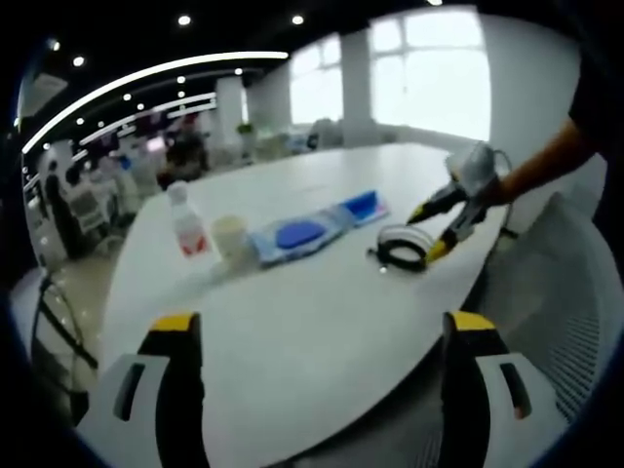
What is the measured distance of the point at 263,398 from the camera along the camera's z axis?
164mm

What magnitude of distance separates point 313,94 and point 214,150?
2.60 metres

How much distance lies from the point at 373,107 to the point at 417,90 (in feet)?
2.60

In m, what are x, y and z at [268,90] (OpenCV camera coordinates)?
(-1.395, -3.804, 4.685)

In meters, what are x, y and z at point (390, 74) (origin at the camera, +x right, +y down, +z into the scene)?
(0.987, -2.130, 2.171)

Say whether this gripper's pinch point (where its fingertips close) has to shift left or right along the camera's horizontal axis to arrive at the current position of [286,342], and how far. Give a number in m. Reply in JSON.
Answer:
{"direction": "left", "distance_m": 0.039}

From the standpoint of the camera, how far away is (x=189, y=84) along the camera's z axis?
12.957ft

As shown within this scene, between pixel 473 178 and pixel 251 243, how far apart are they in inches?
15.67

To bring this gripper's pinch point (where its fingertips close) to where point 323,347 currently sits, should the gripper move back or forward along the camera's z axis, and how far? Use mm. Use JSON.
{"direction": "forward", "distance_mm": 102}

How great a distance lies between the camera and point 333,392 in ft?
0.56

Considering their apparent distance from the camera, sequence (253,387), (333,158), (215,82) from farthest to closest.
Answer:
(215,82)
(333,158)
(253,387)

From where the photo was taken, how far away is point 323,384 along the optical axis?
0.18 m

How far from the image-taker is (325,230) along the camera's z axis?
453mm

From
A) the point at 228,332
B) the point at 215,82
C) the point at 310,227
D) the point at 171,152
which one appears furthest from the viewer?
the point at 215,82

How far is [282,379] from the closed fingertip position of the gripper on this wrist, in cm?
14.2

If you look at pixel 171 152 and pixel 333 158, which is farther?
pixel 171 152

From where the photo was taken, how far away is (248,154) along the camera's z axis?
2.66 m

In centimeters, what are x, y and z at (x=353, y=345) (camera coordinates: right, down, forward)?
(4.2, 14.5, 22.5)

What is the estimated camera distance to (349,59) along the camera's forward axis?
2.49 metres

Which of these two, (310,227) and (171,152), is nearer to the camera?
(310,227)

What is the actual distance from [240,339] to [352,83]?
3503 millimetres

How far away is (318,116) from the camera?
12.371 ft

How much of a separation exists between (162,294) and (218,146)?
2.32 meters

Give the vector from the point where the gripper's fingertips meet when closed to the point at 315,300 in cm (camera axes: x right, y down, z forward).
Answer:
(-0.3, 5.7, 17.1)

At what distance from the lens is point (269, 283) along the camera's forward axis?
33.1cm

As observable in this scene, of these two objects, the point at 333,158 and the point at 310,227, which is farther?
the point at 333,158

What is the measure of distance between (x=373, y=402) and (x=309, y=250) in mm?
288
